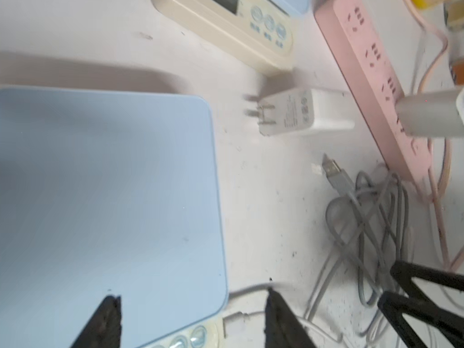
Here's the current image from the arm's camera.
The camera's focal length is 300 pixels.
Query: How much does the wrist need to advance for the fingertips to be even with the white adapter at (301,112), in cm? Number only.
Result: 14.9
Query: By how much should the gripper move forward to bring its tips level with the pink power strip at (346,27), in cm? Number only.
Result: 26.5
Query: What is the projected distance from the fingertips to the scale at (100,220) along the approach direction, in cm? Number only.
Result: 5.4
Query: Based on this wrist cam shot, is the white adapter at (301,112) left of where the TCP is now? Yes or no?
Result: No
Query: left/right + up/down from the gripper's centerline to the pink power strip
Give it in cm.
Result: right: 16.5, up: 4.1
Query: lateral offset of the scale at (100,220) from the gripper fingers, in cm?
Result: left: 4.3
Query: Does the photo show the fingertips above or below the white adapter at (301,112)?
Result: Below
